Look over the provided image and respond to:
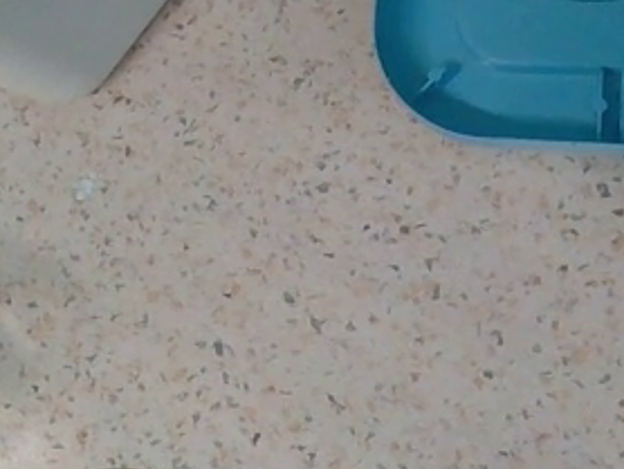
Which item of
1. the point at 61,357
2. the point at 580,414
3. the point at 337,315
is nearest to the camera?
the point at 580,414

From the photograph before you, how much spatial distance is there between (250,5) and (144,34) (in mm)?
38

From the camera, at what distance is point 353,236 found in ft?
0.872

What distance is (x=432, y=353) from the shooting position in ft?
0.831

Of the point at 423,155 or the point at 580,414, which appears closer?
the point at 580,414

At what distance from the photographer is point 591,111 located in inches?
9.68

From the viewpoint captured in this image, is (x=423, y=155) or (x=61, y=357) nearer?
(x=423, y=155)

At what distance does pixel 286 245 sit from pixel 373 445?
6.5cm

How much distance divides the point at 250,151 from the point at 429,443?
0.105 metres

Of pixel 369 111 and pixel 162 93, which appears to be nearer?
pixel 369 111

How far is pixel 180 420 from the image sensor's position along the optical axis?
0.272 metres

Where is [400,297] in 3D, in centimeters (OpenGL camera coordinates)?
(2.6, -1.8, -25.9)

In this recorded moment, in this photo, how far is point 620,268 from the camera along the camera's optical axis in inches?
9.50

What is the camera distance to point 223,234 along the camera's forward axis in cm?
27.9

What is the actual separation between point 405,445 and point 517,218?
0.072 meters

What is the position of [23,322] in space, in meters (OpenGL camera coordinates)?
(-0.093, -0.028, -0.294)

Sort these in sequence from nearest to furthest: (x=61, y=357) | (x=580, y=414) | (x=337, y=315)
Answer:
1. (x=580, y=414)
2. (x=337, y=315)
3. (x=61, y=357)

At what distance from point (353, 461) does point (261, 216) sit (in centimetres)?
7.8

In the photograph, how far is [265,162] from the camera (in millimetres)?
279

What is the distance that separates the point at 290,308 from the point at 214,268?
2.8 centimetres

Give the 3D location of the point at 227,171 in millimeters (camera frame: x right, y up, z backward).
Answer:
(-26, 20, -282)

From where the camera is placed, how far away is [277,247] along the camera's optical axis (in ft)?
0.894

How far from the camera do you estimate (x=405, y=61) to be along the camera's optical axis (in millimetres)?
264
